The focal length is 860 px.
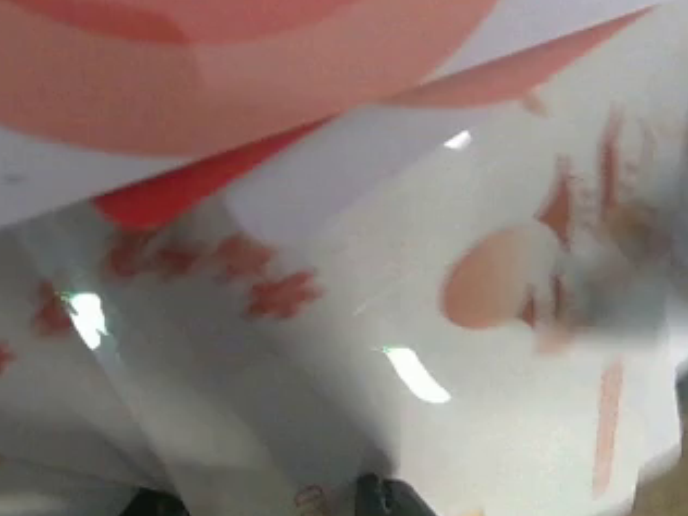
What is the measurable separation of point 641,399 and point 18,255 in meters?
0.08

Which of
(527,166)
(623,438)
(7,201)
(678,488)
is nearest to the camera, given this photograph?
(7,201)

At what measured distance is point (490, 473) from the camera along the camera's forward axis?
0.341ft

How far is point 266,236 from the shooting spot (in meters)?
0.07

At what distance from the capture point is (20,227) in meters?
0.07

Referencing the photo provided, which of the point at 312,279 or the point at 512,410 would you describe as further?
the point at 512,410

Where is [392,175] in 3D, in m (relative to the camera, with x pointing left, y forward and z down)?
(-0.004, 0.077, -0.007)

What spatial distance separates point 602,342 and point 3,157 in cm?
7.0

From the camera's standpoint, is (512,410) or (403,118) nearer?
(403,118)

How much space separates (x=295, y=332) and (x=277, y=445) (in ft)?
0.05

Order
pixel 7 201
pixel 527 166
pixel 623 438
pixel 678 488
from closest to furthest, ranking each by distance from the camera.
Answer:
pixel 7 201
pixel 527 166
pixel 623 438
pixel 678 488

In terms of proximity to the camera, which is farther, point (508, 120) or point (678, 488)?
point (678, 488)

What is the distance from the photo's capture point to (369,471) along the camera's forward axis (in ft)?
0.31

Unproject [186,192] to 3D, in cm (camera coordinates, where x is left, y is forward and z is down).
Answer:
(1.3, 6.9, -0.5)

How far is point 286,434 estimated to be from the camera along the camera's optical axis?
0.289ft

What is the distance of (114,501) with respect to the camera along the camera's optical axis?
8.7 centimetres

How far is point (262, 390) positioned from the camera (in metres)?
0.08

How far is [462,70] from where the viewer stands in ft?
0.25

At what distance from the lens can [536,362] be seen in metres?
0.10

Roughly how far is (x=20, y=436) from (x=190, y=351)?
0.02 meters

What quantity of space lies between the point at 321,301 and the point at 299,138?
0.055 ft

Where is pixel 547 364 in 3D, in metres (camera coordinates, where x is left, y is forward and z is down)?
(-0.023, 0.100, 0.012)
